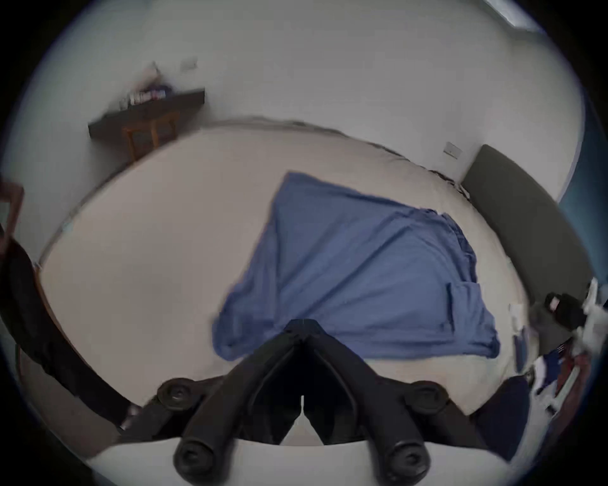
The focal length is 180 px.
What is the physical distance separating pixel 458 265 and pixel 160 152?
95.5cm

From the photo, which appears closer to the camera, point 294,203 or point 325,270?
point 325,270

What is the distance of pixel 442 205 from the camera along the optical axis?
701 mm

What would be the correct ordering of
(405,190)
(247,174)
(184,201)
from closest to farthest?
(184,201) → (247,174) → (405,190)

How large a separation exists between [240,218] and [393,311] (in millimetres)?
316

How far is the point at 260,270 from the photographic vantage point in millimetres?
253

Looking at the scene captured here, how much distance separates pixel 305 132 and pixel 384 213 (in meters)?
0.53

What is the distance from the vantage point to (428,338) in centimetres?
24.8

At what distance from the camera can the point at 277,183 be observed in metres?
0.40

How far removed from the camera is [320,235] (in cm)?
33.3

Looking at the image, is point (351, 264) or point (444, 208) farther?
point (444, 208)

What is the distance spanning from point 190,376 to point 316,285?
213mm

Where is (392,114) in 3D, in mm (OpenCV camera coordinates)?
(616, -904, 943)

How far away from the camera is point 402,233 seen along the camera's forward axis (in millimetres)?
423

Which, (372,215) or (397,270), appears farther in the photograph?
(372,215)

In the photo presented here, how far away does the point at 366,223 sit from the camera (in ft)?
1.30

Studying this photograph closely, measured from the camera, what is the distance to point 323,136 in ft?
2.44

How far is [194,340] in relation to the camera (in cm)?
17.1

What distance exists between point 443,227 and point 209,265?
66.8 centimetres

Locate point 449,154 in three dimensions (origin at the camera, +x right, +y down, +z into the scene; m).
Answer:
(1.183, -0.723, 1.030)

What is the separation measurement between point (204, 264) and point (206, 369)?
14.6cm

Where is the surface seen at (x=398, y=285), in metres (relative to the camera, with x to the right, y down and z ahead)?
(0.183, 0.081, 0.316)

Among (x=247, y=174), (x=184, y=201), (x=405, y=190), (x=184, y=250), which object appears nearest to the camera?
(x=184, y=250)
